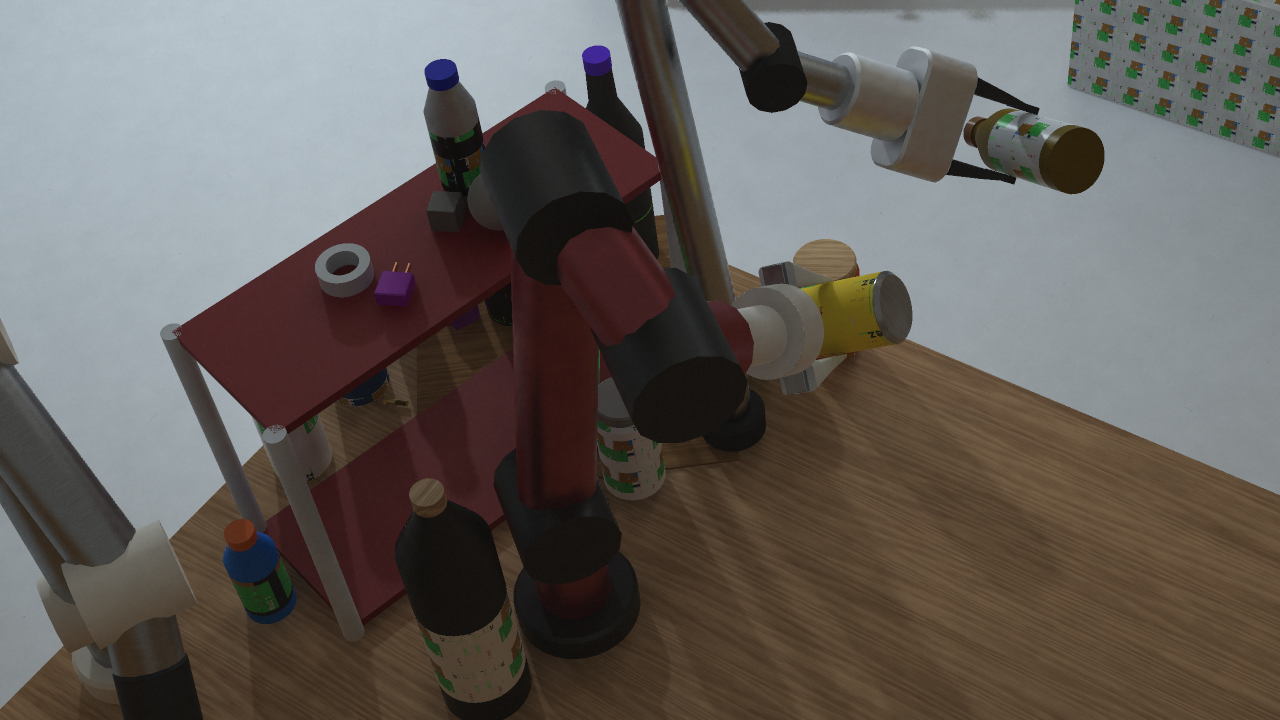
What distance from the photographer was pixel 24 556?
9.821 feet

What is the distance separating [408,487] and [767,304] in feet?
1.85

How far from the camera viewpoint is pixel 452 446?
1.98 meters

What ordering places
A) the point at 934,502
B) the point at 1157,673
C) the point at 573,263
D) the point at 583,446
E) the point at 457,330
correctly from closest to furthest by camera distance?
the point at 573,263, the point at 583,446, the point at 1157,673, the point at 934,502, the point at 457,330

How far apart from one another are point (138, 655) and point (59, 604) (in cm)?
25.6

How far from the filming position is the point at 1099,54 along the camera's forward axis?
338.2 centimetres

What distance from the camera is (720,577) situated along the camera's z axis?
1.85 metres

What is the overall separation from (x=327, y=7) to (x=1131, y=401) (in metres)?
1.91

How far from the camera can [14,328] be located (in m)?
3.35

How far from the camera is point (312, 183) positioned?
352.6 cm

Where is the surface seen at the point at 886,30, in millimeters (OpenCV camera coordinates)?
(491, -656, 3649)

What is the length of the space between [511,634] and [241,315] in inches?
15.34

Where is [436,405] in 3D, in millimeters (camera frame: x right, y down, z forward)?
(-225, 50, 2024)

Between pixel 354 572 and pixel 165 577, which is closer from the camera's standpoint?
pixel 165 577

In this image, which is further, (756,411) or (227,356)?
(756,411)

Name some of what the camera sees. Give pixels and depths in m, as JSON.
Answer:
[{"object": "plug", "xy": [395, 287], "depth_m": 1.692}]

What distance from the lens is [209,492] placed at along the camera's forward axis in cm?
304.2

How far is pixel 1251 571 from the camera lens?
5.867 ft
